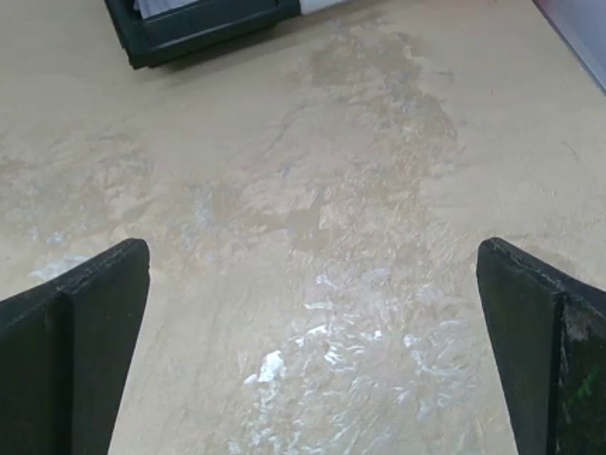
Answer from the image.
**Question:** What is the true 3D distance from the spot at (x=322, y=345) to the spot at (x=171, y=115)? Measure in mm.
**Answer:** 183 mm.

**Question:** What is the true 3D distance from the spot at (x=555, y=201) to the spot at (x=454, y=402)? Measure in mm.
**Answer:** 132 mm.

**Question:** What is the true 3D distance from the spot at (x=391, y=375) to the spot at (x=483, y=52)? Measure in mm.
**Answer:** 239 mm.

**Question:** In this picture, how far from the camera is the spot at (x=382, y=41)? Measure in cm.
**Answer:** 39.0 cm.

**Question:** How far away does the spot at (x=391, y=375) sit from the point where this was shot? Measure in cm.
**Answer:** 26.6 cm.

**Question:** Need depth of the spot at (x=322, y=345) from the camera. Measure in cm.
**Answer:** 27.5 cm.

